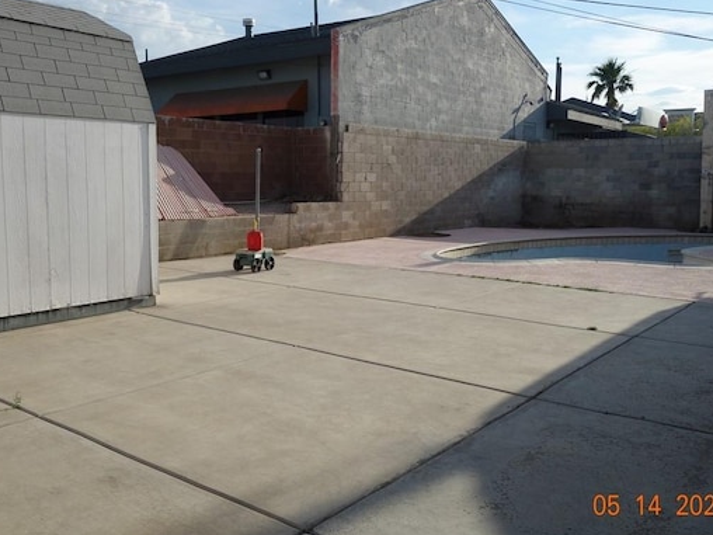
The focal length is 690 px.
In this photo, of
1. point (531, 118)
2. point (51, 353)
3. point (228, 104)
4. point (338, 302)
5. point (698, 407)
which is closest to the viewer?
point (698, 407)

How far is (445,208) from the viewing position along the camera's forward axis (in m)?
18.5

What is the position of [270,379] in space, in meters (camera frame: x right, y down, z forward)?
(-0.61, 0.79, 4.82)

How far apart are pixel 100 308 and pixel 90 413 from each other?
3.01m

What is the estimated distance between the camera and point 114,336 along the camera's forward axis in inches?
237

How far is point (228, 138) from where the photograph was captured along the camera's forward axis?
14.1m

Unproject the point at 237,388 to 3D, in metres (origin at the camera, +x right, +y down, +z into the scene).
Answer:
(-0.80, 0.81, 4.62)

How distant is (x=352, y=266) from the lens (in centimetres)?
1112

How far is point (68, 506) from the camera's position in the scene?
294 centimetres

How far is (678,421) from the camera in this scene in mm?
4093

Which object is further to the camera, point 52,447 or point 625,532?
point 52,447

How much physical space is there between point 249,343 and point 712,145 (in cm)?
1650

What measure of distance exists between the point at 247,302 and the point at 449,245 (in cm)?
814

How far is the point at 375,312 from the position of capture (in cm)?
732

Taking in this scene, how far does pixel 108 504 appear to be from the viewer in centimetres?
296

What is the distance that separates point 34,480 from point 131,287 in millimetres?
4149

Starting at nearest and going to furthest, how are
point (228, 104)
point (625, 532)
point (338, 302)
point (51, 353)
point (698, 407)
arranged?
point (625, 532) < point (698, 407) < point (51, 353) < point (338, 302) < point (228, 104)

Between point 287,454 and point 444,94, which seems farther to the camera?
point 444,94

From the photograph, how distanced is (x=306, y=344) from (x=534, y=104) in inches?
1019

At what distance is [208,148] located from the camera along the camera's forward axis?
542 inches

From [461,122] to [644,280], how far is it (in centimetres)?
1613

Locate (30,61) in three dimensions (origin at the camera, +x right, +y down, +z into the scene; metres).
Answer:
(-3.00, -1.90, 6.24)
